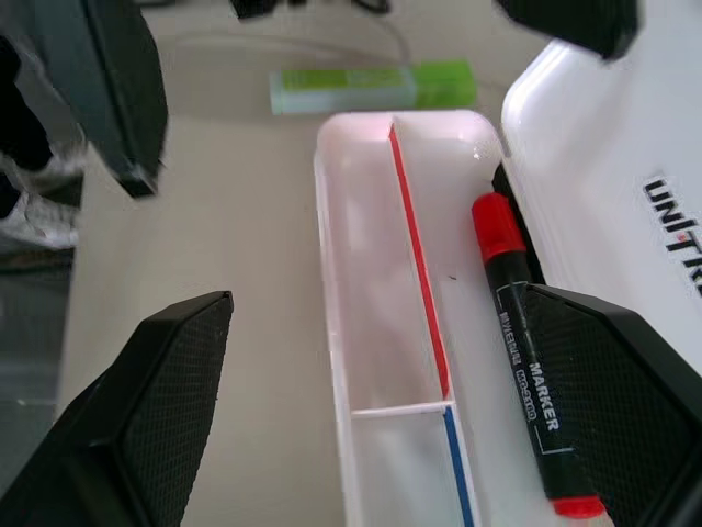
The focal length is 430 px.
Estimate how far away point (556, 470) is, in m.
0.143
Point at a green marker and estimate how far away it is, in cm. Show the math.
Location: (373, 87)
Endpoints: (269, 95), (475, 83)
Span in pixels = sqrt((475 - 269)^2 + (95 - 83)^2) = 206 px
Real span: about 11.3 cm
Distance from the camera = focal length * real span / span in pixels = 430 * 11.3 / 206 = 23.6 cm
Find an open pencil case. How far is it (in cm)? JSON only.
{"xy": [378, 331], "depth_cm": 18.0}
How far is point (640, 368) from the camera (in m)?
0.064
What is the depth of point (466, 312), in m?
0.182
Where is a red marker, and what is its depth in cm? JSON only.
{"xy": [527, 363], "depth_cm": 15.7}
